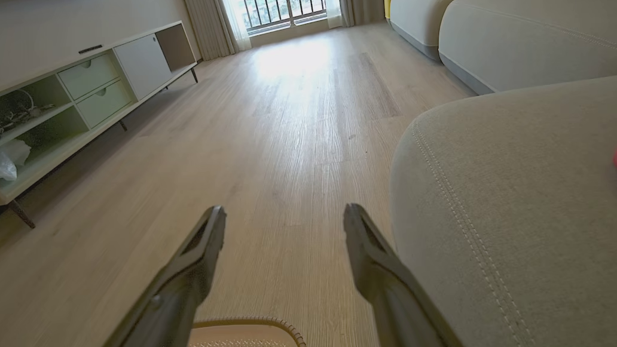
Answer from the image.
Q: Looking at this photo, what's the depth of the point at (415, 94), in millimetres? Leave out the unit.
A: 1312
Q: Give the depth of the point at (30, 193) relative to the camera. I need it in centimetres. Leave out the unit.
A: 130.8
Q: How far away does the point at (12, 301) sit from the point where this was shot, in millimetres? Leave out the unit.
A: 756
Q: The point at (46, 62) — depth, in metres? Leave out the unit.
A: 1.405
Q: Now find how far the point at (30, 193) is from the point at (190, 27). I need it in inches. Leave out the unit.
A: 92.6
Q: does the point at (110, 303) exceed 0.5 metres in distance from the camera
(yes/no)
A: Yes.
